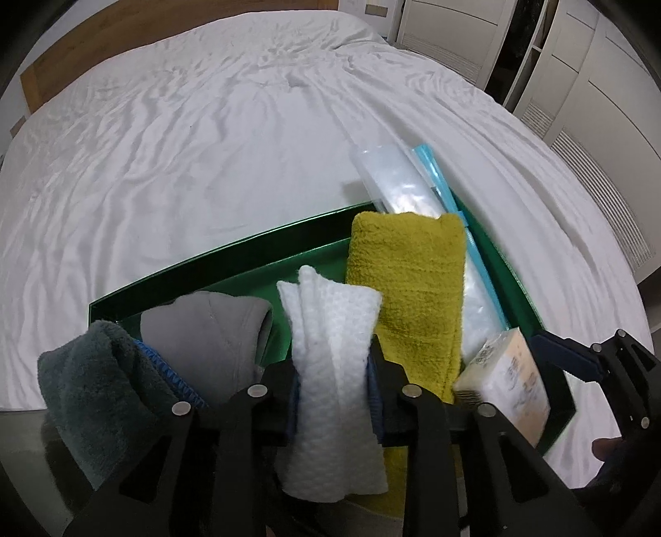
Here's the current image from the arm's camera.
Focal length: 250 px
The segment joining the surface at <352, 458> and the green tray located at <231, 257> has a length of 5.4 in.
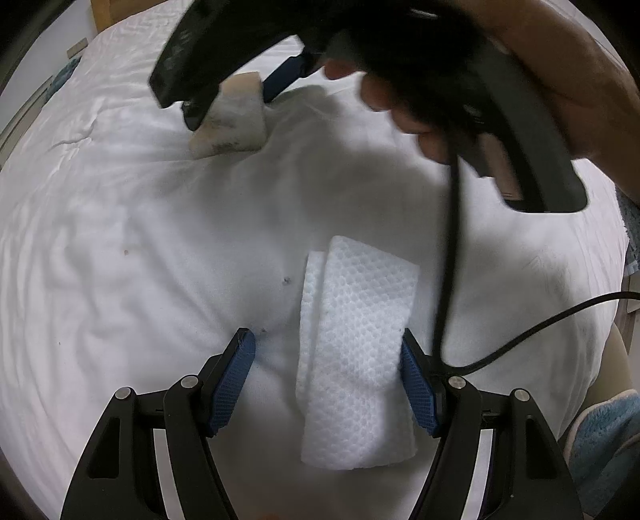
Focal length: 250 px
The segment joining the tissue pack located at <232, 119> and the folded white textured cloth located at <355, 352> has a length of 5.9 in.
